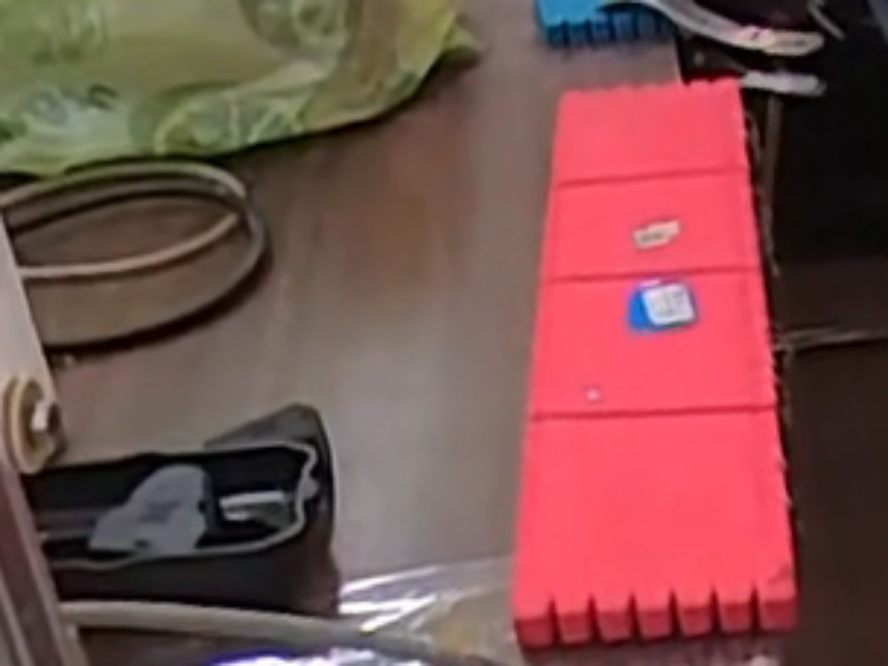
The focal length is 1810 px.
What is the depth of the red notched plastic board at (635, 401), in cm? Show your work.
Edges: (621, 85), (656, 642)
Actual span ≈ 20.7 cm
Apparent span = √((656 − 621)² + (642 − 85)²) = 558 px
Depth = focal length × actual span ÷ apparent span = 1810 × 20.7 ÷ 558 = 67.1 cm
